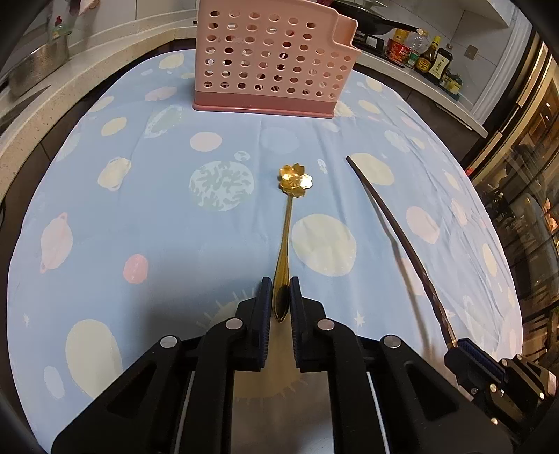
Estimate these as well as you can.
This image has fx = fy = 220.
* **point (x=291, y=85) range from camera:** 20.4 centimeters
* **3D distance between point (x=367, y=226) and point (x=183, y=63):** 40.7 centimeters
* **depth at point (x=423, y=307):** 13.9 centimeters
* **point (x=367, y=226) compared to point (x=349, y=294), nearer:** point (x=349, y=294)
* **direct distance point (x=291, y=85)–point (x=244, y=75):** 5.4 centimeters
